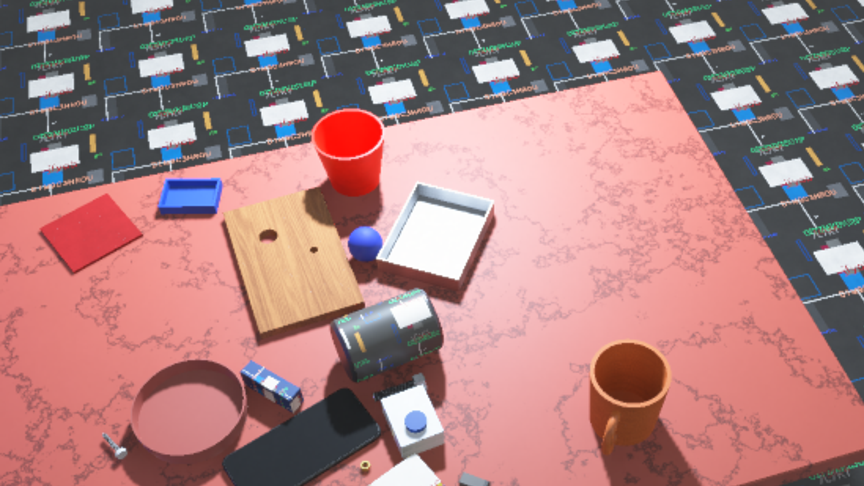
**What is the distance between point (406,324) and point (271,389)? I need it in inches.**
approx. 6.4 inches

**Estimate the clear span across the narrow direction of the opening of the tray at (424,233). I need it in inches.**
approx. 3.9 inches

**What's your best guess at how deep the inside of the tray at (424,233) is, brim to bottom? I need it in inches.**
approx. 0.8 inches

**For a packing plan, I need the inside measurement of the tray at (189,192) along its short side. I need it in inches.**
approx. 1.7 inches

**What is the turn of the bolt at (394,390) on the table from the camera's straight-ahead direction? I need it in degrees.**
approx. 75°

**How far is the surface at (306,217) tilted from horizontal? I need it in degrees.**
approx. 0°

